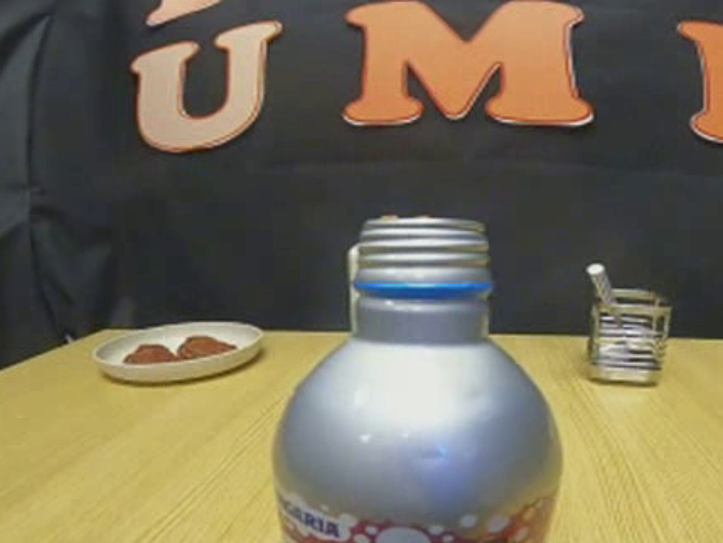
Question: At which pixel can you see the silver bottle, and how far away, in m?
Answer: column 417, row 452, 0.095 metres

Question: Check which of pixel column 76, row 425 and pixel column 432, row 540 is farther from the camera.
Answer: pixel column 76, row 425

